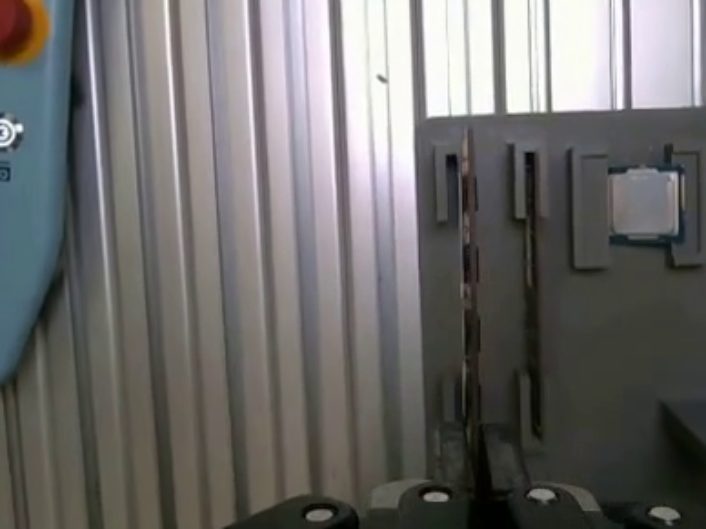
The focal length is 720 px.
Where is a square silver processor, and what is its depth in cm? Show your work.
Position in the image: (643, 193)
Opposite edges: (608, 203), (681, 203)
Size in pixels = 681 - 608 = 73 px
Actual size ≈ 3.4 cm
Depth = focal length × actual size / size in pixels = 720 × 3.4 / 73 = 33.5 cm
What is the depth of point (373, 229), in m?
0.361
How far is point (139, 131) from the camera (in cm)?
36.0
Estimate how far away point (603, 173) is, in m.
0.342
